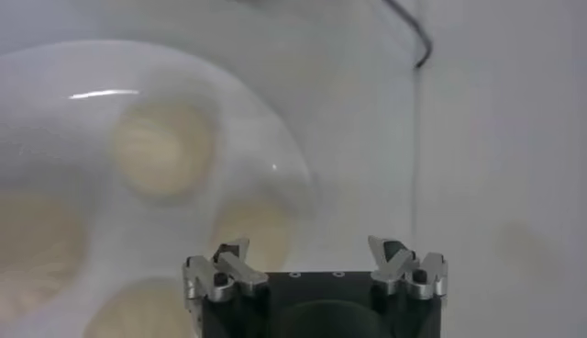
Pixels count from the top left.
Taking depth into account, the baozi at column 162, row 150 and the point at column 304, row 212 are 16.3 cm apart.
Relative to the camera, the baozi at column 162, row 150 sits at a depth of 27.3 cm.
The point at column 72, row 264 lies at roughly 23.0 cm from the camera.
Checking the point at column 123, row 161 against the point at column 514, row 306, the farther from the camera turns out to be the point at column 514, row 306.
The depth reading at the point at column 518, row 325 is 32.8 cm.
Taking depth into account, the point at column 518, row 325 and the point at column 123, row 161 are 43.2 cm apart.
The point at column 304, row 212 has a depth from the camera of 34.6 cm.
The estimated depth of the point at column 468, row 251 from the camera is 38.2 cm.
